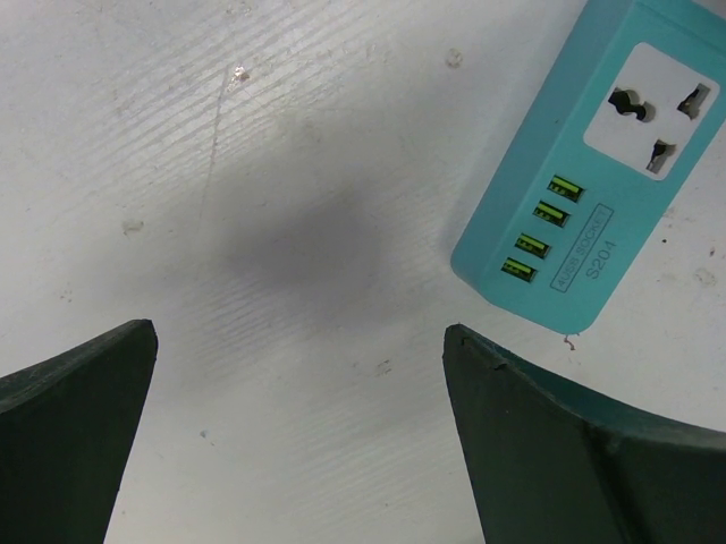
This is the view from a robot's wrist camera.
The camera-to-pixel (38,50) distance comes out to 16.3 cm.
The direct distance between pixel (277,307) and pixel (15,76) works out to 12.9 cm.
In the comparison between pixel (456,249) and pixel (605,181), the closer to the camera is pixel (605,181).
